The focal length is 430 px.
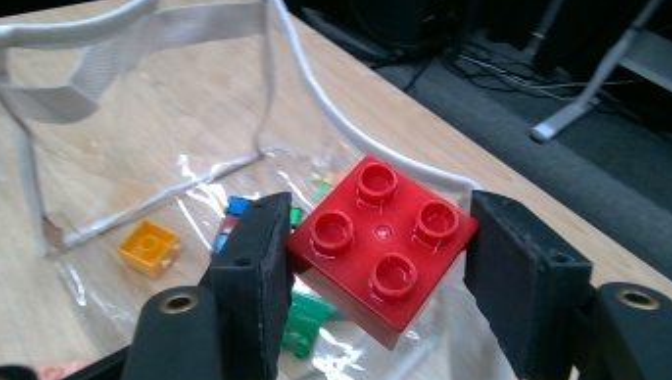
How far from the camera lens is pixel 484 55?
198.6 centimetres

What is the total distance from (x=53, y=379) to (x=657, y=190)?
1868mm

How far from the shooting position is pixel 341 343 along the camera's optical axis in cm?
31.4

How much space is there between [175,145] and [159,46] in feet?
0.508

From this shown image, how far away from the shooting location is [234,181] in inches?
15.79

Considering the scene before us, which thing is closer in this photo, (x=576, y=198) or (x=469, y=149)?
(x=469, y=149)

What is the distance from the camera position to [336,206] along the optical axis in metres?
0.093

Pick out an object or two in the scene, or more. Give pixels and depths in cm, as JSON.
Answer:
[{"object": "orange brick", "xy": [147, 245], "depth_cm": 32.4}, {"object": "red four-stud brick", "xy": [381, 243], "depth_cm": 8.9}, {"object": "bag", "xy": [55, 106], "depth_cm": 20.5}]

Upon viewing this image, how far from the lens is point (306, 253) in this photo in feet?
0.285

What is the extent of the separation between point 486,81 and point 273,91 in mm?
1699

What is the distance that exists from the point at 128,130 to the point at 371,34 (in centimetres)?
149.8

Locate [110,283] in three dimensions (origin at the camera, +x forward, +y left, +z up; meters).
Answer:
(0.316, 0.167, -0.069)

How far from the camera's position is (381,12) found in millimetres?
1683

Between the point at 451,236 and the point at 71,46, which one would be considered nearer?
the point at 451,236

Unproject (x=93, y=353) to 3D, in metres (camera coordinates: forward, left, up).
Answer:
(0.282, 0.161, -0.109)

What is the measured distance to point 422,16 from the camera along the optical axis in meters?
1.645

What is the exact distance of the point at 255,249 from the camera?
0.242ft

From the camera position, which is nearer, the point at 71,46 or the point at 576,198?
the point at 71,46
